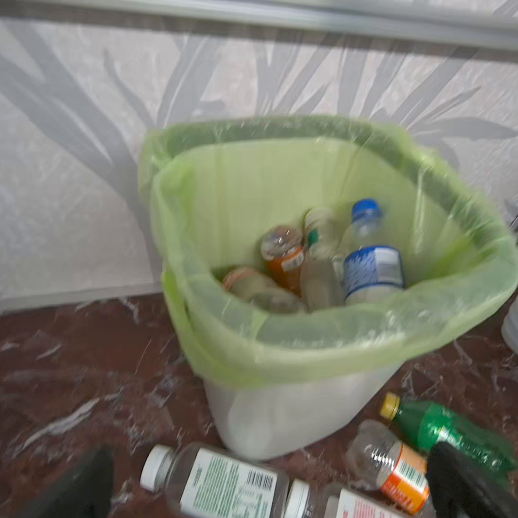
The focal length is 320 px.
Operator: Compared with the white-capped bottle @ x=221, y=490, which side edge of the frame is the crushed green bottle @ x=431, y=423 closer to, left or right?
Robot: Right
Operator: If each object's y is its pixel distance from the top edge of the image, which is nearer zero, the white-capped bottle @ x=221, y=490 or the yellow cap @ x=391, y=402?
Robot: The yellow cap
Operator: Which border of the frame, right or left, lies furthest from the crushed green bottle @ x=431, y=423?
Robot: Left
Operator: Which is horizontally closer to the right edge of the image, the yellow cap @ x=391, y=402 or the white-capped bottle @ x=221, y=490?
Robot: The yellow cap
Operator: If y grows downward from the top of the photo, does the yellow cap @ x=391, y=402 have a bigger y than the white-capped bottle @ x=221, y=490?
Robot: No
